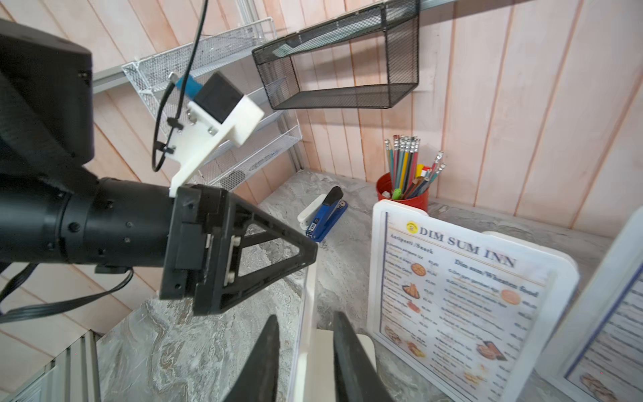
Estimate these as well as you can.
Estimate depth: the surface at (56, 176). Measure in cm. Spell it out. Twelve centimetres.
does the surface at (413, 281) exceed 40 centimetres in distance from the camera
Answer yes or no. No.
How far off is the surface at (158, 381) from whoever took this picture, in cm? Spell it out. Forty-one centimetres.
Okay, how far behind the surface at (74, 114) does the surface at (136, 319) sit, in cm? Spell it out. Forty-two centimetres.
How far does the surface at (268, 189) lie from the point of view of this shot, in cm? Spell it out. Eighty-four centimetres.
